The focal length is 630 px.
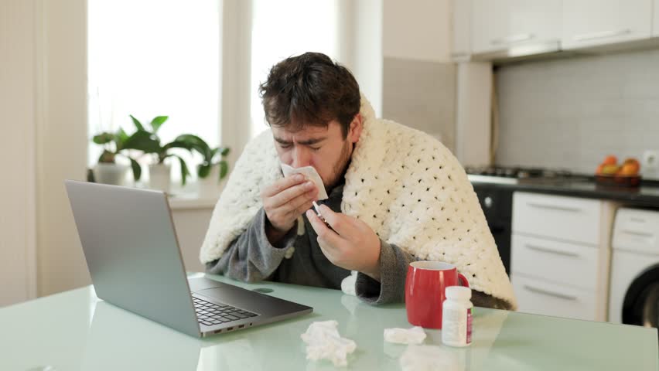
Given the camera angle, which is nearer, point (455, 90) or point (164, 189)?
point (164, 189)

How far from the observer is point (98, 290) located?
127 cm

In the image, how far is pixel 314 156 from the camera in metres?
1.51

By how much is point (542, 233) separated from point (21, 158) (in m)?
2.26

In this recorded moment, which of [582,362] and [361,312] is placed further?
[361,312]

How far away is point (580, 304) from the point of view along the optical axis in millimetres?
2775

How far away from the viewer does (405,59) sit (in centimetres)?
368

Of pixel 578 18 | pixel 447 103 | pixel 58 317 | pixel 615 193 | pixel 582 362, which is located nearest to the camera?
pixel 582 362

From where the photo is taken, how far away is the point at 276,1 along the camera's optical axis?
355 cm

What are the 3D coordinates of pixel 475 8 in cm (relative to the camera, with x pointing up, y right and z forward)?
(105, 87, 373)

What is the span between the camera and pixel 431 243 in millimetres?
1401

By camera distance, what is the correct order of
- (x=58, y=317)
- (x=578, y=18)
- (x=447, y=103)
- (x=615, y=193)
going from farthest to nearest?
(x=447, y=103) → (x=578, y=18) → (x=615, y=193) → (x=58, y=317)

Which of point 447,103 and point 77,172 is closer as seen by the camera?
point 77,172

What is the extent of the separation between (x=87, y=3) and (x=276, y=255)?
1.96m

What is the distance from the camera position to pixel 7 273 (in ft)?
7.96

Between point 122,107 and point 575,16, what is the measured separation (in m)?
2.30

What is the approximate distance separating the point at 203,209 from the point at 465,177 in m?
1.88

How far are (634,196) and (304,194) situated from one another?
1685 millimetres

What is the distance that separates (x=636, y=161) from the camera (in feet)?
10.0

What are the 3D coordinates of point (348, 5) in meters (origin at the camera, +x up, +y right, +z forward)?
(1.09, 0.11, 3.79)

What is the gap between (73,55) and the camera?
9.16 ft

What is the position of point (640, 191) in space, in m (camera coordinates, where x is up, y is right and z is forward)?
(-0.02, 1.30, 2.62)

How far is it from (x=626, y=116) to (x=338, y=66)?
2270mm
